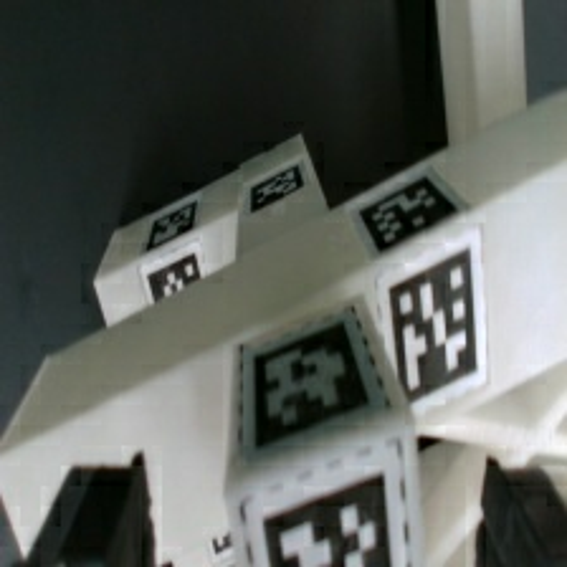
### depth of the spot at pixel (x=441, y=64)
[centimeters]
18.2 centimeters or so.

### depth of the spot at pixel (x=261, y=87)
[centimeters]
17.8 centimeters or so.

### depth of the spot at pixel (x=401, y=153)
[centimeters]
18.9 centimeters or so.

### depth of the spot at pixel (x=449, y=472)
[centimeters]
13.0 centimeters or so.

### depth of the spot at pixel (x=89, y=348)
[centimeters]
11.3 centimeters or so.

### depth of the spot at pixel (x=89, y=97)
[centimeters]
17.3 centimeters or so.

